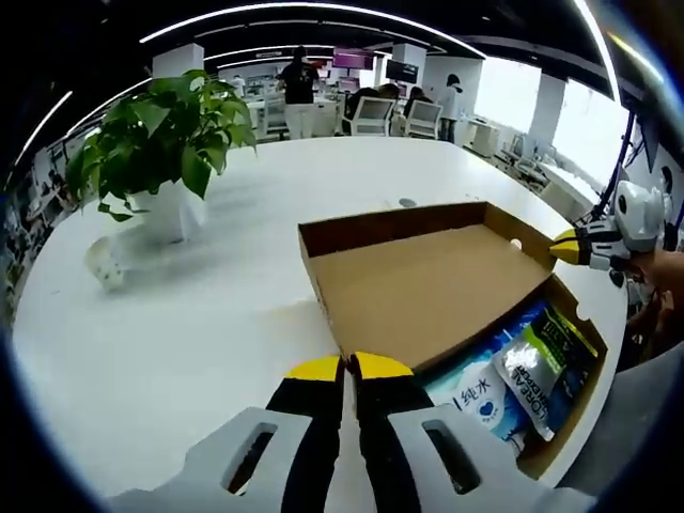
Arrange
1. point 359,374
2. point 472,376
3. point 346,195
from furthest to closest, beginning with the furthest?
point 346,195 > point 472,376 > point 359,374

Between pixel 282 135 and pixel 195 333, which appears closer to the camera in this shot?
pixel 195 333

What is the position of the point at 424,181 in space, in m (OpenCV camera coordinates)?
(0.207, -0.203, 0.579)

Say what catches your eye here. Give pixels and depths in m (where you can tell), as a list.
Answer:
- white pot (169, 214): 0.296 m
- brown cardboard shoe box (428, 280): 0.210 m
- small glass (107, 262)

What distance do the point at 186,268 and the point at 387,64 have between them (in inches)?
156.95

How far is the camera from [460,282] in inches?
8.10

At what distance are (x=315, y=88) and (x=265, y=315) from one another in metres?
2.961

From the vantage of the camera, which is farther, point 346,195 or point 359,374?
point 346,195

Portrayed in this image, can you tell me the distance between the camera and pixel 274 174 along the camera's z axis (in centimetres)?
55.2

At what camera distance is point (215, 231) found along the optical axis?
36.8 cm

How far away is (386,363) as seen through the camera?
9.5 centimetres

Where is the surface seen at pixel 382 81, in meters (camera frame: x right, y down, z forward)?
(0.554, -2.966, 3.020)

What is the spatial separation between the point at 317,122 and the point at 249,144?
266.4 centimetres

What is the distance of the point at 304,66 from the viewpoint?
6.092 ft

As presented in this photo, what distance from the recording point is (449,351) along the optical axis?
14.9cm

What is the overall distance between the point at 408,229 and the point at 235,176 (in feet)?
1.681

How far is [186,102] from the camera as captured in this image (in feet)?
0.644

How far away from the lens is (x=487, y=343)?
0.187 metres
